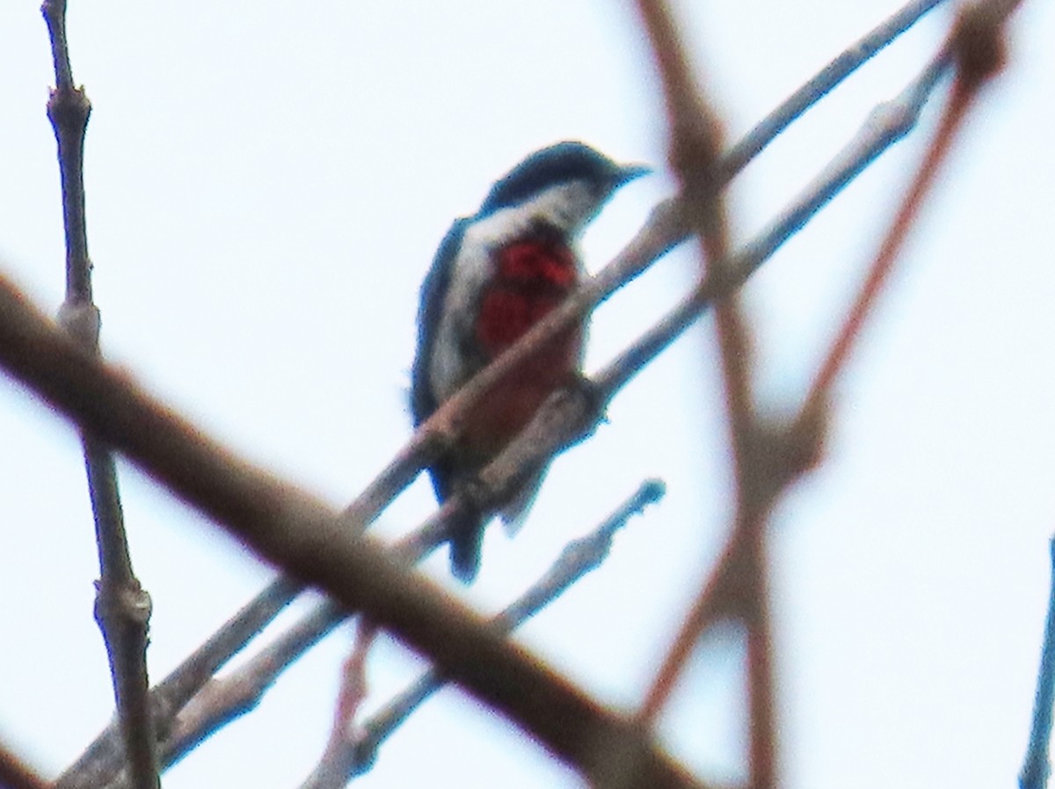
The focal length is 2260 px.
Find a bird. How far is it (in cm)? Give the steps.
Location: (502, 309)
Edges: (452, 572), (556, 144)
Span in the image = √((556 - 452)² + (572 - 144)²) = 440 px
Physical span ≈ 8.3 cm
Distance = focal length × physical span / span in the image = 2260 × 8.3 / 440 = 42.6 cm
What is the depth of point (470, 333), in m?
0.420
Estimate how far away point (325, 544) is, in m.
0.182
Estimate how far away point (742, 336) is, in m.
0.186
